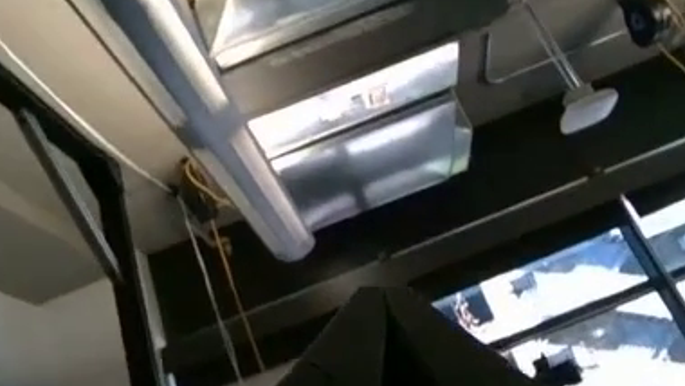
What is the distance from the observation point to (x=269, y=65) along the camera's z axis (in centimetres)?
227.6

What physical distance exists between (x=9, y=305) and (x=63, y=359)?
1.515 feet

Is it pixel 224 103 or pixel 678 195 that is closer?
pixel 224 103

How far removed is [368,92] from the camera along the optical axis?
2657mm

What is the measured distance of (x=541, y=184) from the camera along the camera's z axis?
4026mm

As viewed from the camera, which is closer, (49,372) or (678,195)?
(49,372)

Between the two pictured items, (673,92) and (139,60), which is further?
(673,92)

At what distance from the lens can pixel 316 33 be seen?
7.363 ft

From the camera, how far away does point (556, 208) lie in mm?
3968

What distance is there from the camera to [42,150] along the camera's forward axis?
0.85 metres

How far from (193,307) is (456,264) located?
1780 millimetres

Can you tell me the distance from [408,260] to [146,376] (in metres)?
3.13

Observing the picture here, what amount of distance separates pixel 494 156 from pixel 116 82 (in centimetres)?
259.2

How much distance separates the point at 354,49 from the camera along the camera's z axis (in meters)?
2.39

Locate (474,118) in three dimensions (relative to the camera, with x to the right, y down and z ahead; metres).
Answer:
(0.901, -0.507, 4.032)

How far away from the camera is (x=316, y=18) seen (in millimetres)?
2131

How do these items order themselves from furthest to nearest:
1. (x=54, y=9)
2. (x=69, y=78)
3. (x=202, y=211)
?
1. (x=202, y=211)
2. (x=69, y=78)
3. (x=54, y=9)

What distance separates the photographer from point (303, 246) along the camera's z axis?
8.893 feet

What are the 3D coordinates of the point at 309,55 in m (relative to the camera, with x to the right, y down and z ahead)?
(-0.132, -0.537, 2.307)

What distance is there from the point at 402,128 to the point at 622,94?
82.09 inches

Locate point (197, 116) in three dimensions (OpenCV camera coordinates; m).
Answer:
(-0.411, -0.216, 1.657)

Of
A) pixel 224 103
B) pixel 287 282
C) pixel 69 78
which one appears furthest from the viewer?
pixel 287 282

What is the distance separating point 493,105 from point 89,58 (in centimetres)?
259.0
